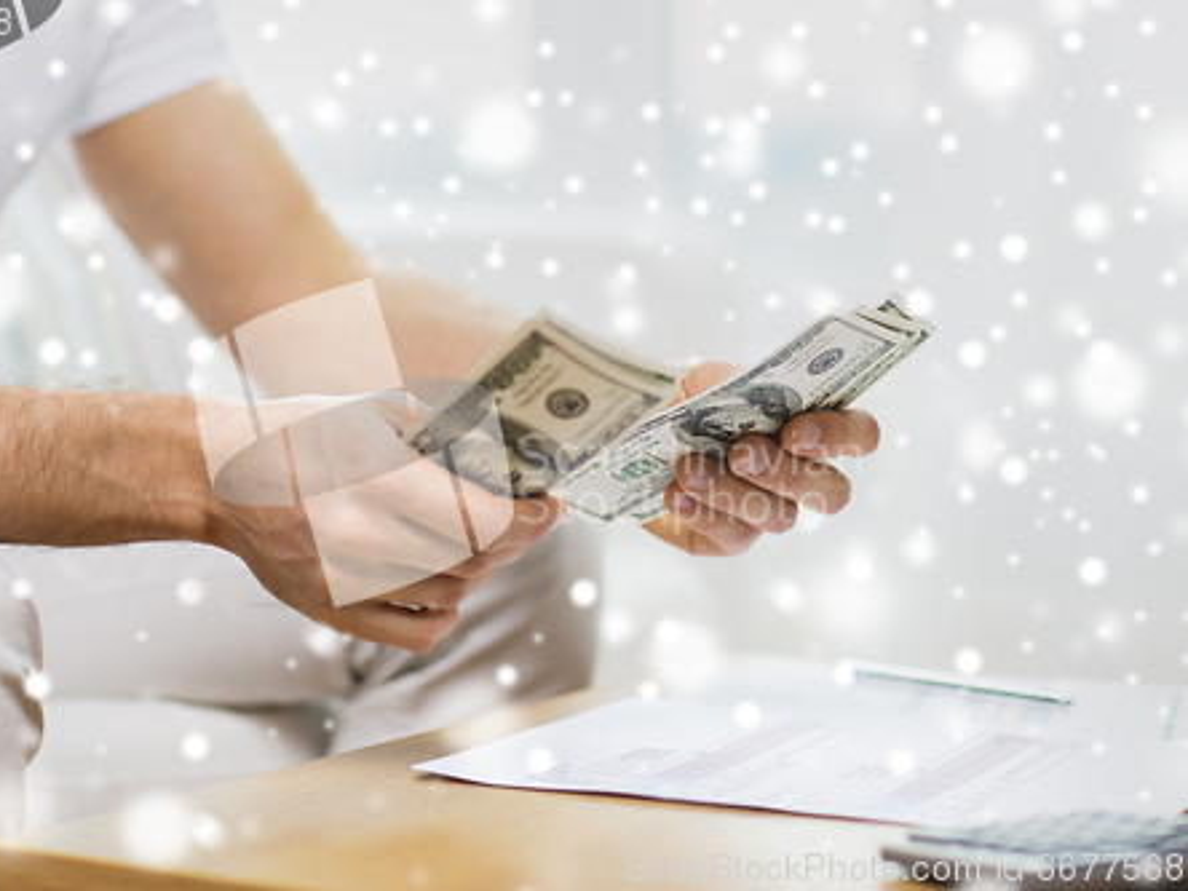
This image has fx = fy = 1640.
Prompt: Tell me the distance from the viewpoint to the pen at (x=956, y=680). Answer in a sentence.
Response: The pen at (x=956, y=680) lies at roughly 81.6 cm from the camera.

